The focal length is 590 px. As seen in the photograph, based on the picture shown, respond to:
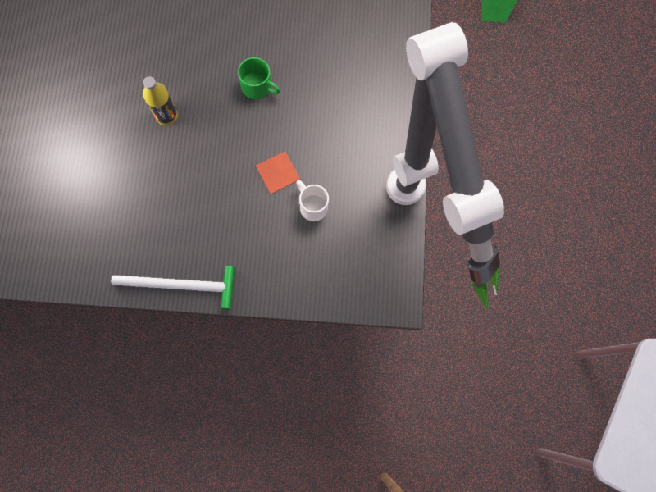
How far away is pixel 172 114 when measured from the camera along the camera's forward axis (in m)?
1.623

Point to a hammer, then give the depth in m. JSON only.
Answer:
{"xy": [184, 284], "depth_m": 1.527}

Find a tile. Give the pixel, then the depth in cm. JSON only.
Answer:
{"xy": [278, 172], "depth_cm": 163.0}

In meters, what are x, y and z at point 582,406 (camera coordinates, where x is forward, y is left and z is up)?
(2.121, -0.911, -0.574)

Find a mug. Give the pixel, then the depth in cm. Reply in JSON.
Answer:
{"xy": [312, 201], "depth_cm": 161.4}

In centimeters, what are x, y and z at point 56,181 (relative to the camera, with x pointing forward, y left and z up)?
(161.0, 73.9, 17.5)

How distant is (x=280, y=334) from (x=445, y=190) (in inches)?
33.08

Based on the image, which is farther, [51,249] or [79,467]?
[79,467]

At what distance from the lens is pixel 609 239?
7.455 ft

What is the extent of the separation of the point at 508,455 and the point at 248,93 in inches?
59.07

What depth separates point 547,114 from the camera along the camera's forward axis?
239.0cm

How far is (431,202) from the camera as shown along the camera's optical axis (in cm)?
228.6

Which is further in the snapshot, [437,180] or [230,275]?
[437,180]

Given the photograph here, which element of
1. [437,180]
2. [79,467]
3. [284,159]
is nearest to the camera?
[284,159]

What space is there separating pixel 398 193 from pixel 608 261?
3.652 feet

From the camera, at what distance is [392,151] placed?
1.659 metres

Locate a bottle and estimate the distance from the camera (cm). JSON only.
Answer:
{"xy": [159, 102], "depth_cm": 153.1}

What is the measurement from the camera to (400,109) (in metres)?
1.691

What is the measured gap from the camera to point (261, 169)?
1631 mm

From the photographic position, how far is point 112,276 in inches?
60.19

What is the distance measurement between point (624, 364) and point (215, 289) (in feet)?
5.065
